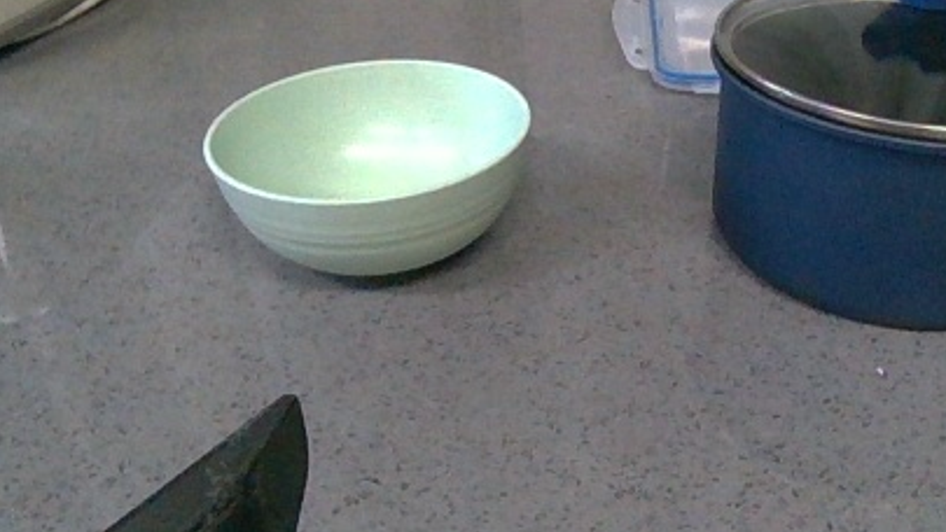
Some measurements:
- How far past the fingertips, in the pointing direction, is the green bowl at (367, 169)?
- The approach-axis offset between the TCP and the green bowl at (367, 169) is 322mm.
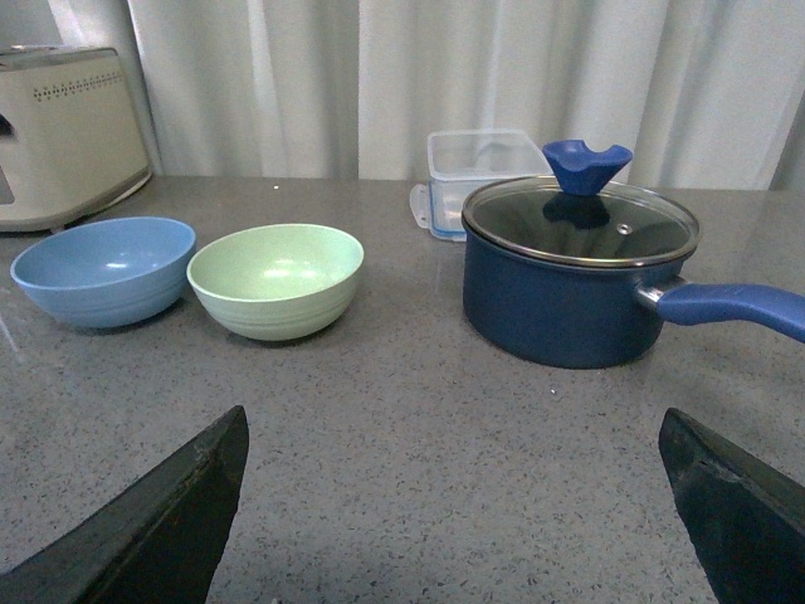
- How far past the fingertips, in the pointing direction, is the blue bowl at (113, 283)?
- The approach-axis offset between the TCP and the blue bowl at (113, 283) is 244mm.
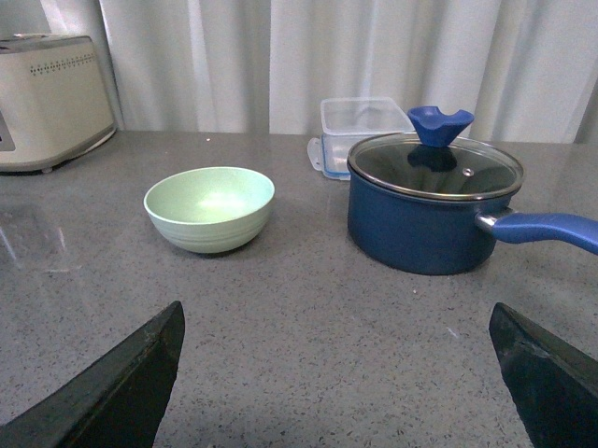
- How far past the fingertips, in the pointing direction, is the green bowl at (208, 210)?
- The approach-axis offset between the TCP and the green bowl at (208, 210) is 321mm.
